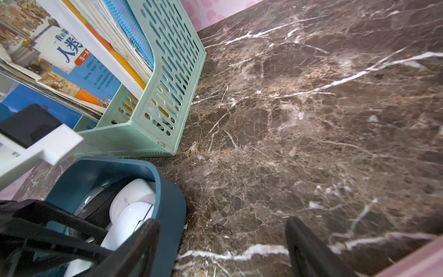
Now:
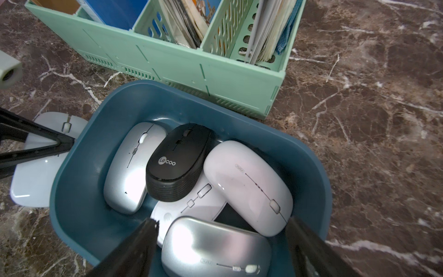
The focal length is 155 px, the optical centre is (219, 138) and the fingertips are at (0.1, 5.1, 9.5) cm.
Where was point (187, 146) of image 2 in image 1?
[100, 195]
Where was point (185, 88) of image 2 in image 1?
[120, 153]
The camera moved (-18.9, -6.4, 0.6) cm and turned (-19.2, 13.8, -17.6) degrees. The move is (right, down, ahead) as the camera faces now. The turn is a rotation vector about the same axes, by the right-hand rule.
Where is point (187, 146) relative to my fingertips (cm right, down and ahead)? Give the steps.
Match in image 1: (100, 195)
Lens distortion: small
With the camera's turn undone = (100, 195) rotated by (19.2, -13.8, 17.6) degrees = (24, 95)
Shift in x = 24 − 187 = -163 px
Pixels from centre = 24 − 219 = -195 px
Depth = (focal length × move right − pixels from centre × move ahead) / shift = (155 × (-18.9) − (-195) × 0.6) / (-163) = (-2929.5 − (-117)) / (-163) = -2812.5 / (-163) = 17.3 cm
Right of the camera = (x − centre x) × depth / focal length = (187 − 219) × 17.3 / 155 = -3.6 cm
Down from the camera = (y − centre y) × depth / focal length = (146 − 138) × 17.3 / 155 = 0.9 cm
Offset = (right, down, depth) − fingertips = (-3.6, 0.9, 17.3) − (0.1, 5.1, 9.5) = (-3.7, -4.2, 7.8) cm
Would closing now pinch that exact spot? no
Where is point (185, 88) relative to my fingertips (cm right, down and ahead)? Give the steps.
Match in image 1: (120, 153)
Lens distortion: small
With the camera's turn undone = (120, 153) rotated by (19.2, -13.8, 17.6) degrees = (56, 50)
Shift in x = 56 − 185 = -129 px
Pixels from centre = 56 − 219 = -163 px
Depth = (focal length × move right − pixels from centre × move ahead) / shift = (155 × (-18.9) − (-163) × 0.6) / (-129) = (-2929.5 − (-97.8)) / (-129) = -2831.7 / (-129) = 22.0 cm
Right of the camera ≈ -4.9 cm
Down from the camera ≈ -6.6 cm
Offset = (right, down, depth) − fingertips = (-4.9, -6.6, 22.0) − (0.1, 5.1, 9.5) = (-5.0, -11.7, 12.5) cm
Would closing now pinch that exact spot? no
